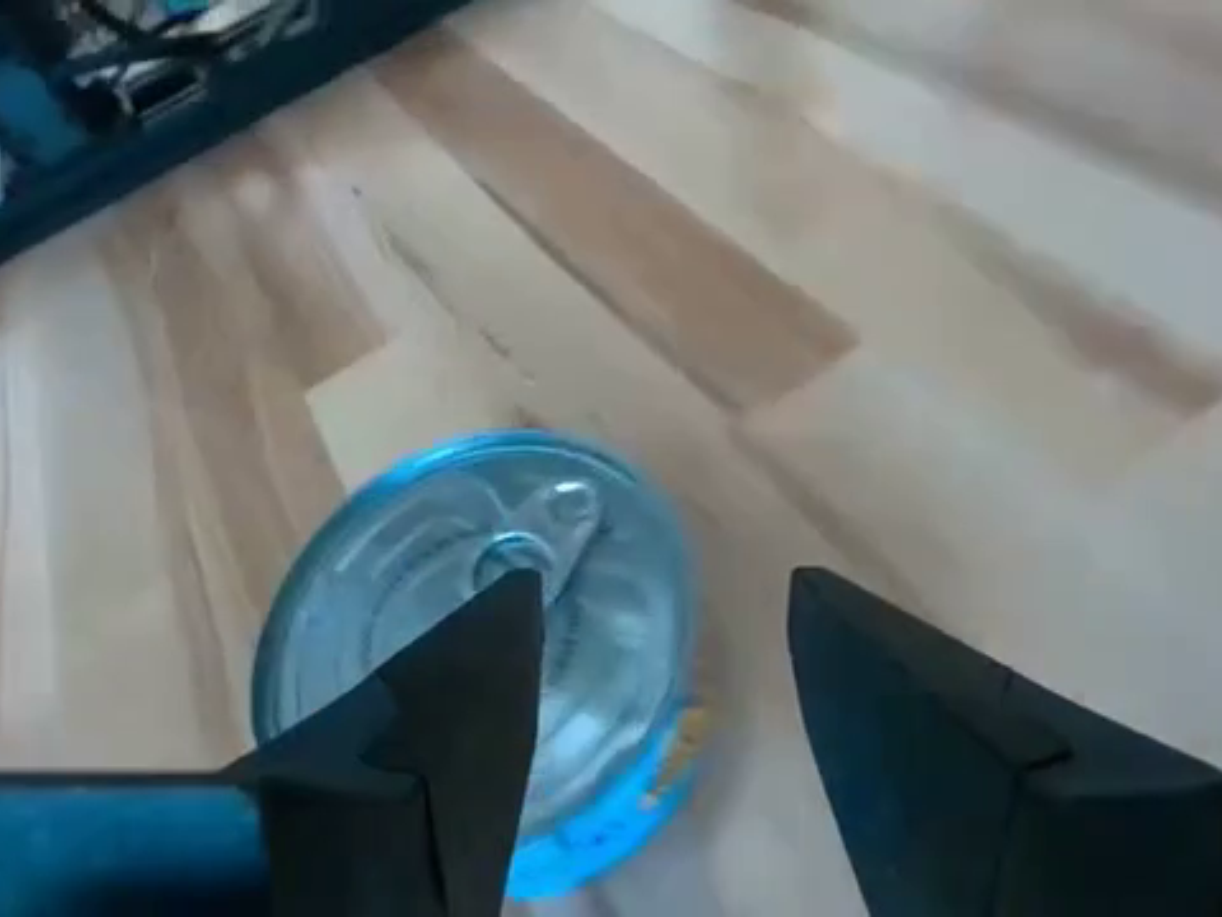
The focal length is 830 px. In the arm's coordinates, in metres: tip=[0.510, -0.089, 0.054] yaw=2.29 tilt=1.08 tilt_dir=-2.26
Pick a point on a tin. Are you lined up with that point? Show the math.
Tin: pixel (512, 497)
Going straight down, the gripper lands at: (749, 768)
Error right in the picture ≈ -0.042 m
Error up in the picture ≈ 0.054 m
Picture right, in the arm's axes = (cos(yaw), sin(yaw)) = (cos(2.29), sin(2.29)) = (-0.659, 0.752)
Picture up, in the arm's axes = (-sin(yaw), cos(yaw)) = (-0.752, -0.659)
Move = error right * picture right + error up * picture up = -0.042 * (-0.659, 0.752) + 0.054 * (-0.752, -0.659) = (-0.013, -0.067) m
Target = tip + move = (0.510, -0.089) + (-0.013, -0.067) = (0.497, -0.156) m
Length of the move = sqrt((-0.013)^2 + (-0.067)^2) = 0.068 m
Lined up (within 0.02 m)? 0.068 >= 0.02, so no
